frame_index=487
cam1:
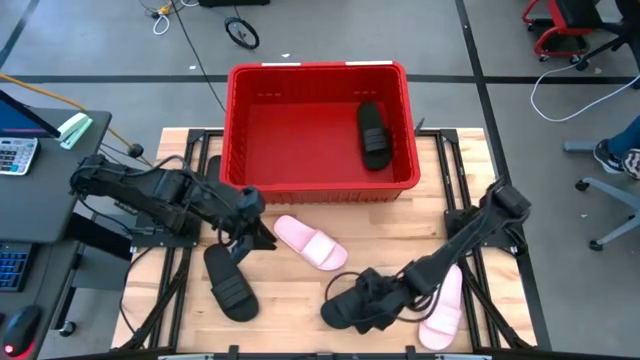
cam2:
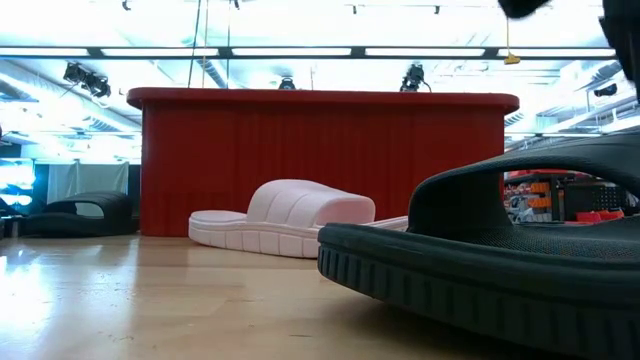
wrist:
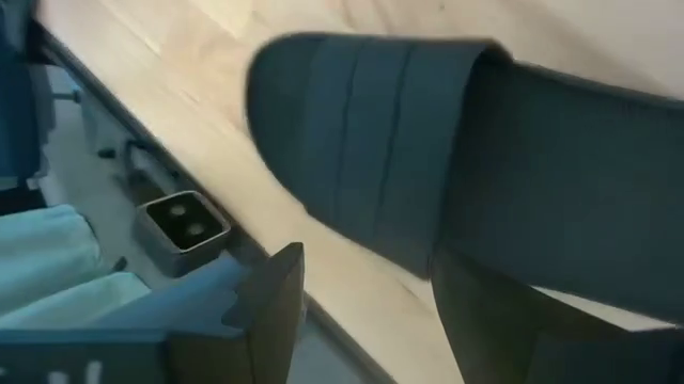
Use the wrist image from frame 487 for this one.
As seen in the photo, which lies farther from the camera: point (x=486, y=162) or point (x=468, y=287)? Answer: point (x=486, y=162)
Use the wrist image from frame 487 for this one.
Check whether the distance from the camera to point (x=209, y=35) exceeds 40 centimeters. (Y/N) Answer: N
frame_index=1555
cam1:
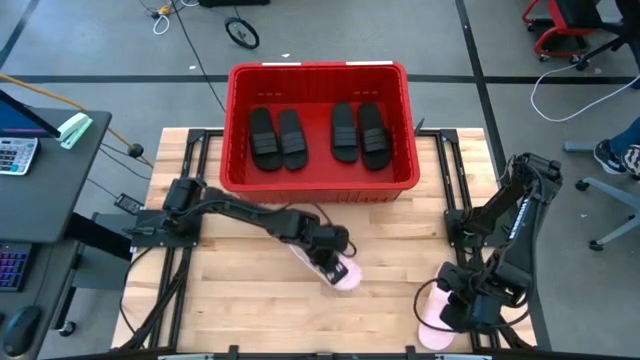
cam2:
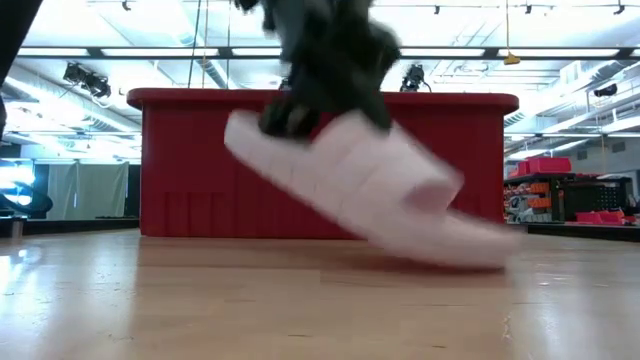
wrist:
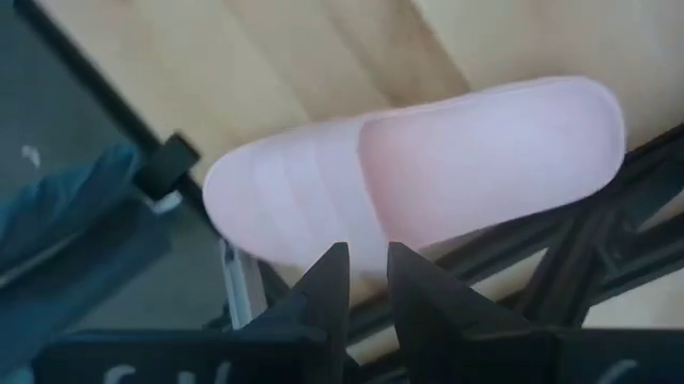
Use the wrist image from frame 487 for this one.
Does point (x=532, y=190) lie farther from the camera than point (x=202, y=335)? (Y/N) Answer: Y
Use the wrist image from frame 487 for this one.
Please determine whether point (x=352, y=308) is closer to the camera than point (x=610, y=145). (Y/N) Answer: N
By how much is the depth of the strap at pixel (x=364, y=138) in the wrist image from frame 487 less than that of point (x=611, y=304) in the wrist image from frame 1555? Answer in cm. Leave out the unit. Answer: 9.2
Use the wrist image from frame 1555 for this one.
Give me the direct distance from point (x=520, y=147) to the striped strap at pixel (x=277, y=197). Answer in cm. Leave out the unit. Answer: 14.3
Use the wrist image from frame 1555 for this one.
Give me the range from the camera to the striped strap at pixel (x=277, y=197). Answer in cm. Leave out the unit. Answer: 21.4
